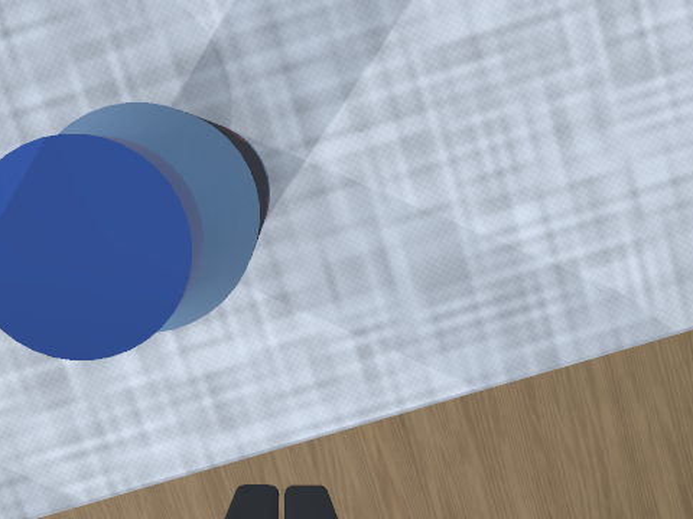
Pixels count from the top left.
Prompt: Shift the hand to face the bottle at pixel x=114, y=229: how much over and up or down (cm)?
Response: left: 2 cm / up: 5 cm

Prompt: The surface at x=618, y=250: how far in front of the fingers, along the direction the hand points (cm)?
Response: 12 cm

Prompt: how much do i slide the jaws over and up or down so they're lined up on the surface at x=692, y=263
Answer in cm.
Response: right: 13 cm / up: 3 cm

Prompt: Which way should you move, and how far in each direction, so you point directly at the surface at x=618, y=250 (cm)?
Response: right: 11 cm / up: 3 cm

